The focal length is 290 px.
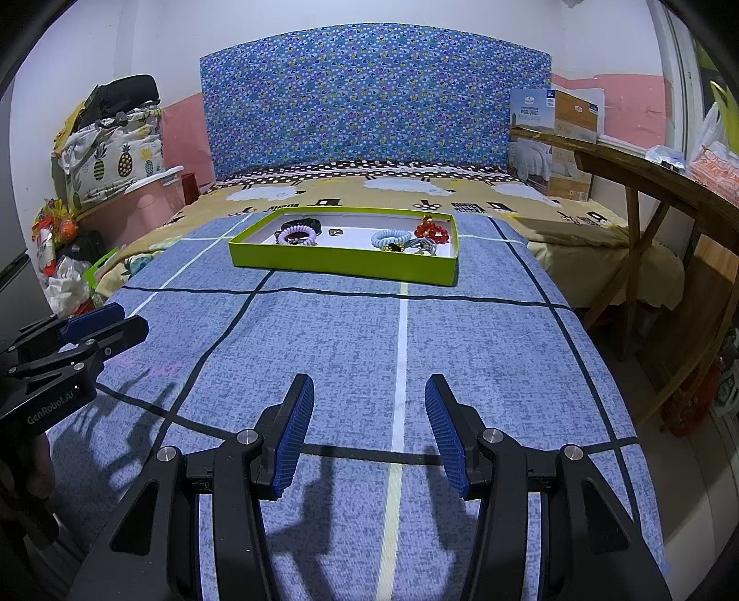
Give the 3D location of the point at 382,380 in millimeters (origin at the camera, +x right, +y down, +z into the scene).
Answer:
(10, 48, 191)

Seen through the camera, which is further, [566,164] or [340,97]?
[340,97]

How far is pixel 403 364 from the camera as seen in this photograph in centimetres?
20.3

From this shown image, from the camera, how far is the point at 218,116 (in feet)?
3.777

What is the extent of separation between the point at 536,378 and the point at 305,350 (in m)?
0.179

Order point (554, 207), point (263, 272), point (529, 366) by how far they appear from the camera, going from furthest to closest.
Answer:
point (554, 207) → point (263, 272) → point (529, 366)

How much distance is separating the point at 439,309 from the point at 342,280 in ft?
0.349

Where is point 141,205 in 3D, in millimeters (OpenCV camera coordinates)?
(-898, -418, 803)

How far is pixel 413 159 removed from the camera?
1.344 metres

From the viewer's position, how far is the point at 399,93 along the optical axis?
1126 mm

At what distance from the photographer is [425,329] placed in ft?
0.769

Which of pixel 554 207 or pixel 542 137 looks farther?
pixel 554 207

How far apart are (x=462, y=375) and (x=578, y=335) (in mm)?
138

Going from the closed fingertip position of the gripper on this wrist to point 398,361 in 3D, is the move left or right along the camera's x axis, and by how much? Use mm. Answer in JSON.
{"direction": "right", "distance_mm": 21}

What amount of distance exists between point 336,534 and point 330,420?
0.238ft

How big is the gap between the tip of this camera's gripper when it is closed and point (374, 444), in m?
0.046

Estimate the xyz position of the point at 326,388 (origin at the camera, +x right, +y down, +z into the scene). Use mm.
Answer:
(-28, 53, 187)

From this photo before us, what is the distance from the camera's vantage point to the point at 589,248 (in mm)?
561

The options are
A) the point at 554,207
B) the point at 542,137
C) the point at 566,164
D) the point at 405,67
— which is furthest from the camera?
the point at 405,67

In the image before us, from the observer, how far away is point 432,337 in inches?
8.94

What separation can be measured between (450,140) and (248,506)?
1.608 metres

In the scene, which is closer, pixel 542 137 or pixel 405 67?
pixel 542 137

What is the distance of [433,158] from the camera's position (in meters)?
1.334

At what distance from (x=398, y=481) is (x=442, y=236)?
321 millimetres

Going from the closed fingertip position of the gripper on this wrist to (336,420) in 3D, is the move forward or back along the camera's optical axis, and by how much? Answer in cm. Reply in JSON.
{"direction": "forward", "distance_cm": 3.6}

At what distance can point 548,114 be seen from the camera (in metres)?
0.817

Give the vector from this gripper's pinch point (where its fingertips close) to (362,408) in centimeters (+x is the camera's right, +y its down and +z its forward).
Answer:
(-0.4, 2.6, 4.3)
